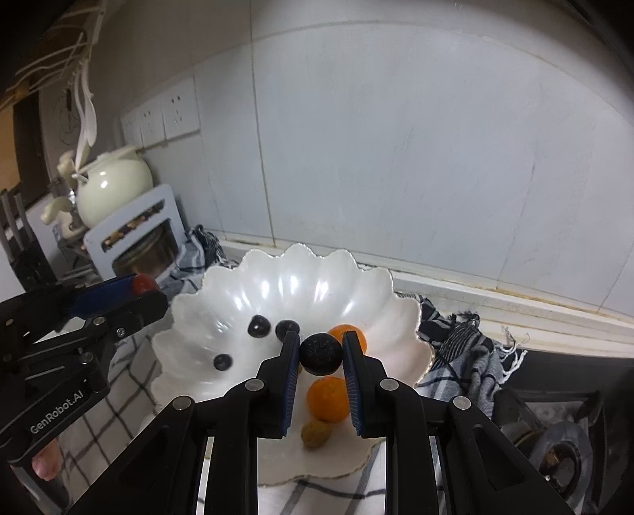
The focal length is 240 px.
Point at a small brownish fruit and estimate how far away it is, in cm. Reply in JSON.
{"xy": [316, 434], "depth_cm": 17.5}
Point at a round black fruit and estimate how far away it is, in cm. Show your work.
Pixel: (320, 354)
Opposite edges: (321, 332), (321, 376)
Size in the image = 376 − 332 = 44 px
Physical size ≈ 2.1 cm
Distance = focal length × physical size ÷ size in the image = 240 × 2.1 ÷ 44 = 11.5 cm
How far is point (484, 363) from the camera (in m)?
0.206
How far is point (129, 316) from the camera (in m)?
0.095
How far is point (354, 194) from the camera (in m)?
0.284
